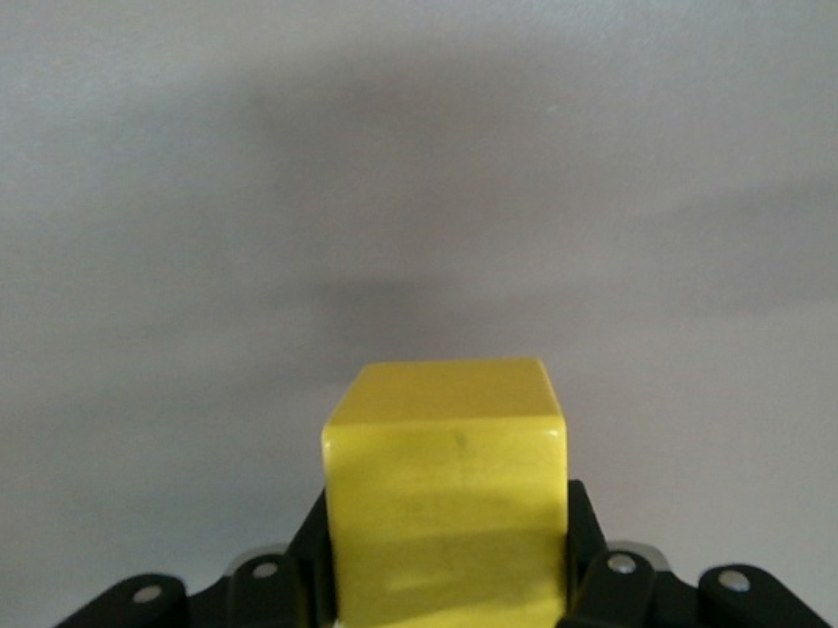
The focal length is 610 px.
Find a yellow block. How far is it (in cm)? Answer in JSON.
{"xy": [448, 465], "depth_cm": 12.8}
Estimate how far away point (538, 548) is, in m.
0.130
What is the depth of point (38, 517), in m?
0.340
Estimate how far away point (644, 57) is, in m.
0.238
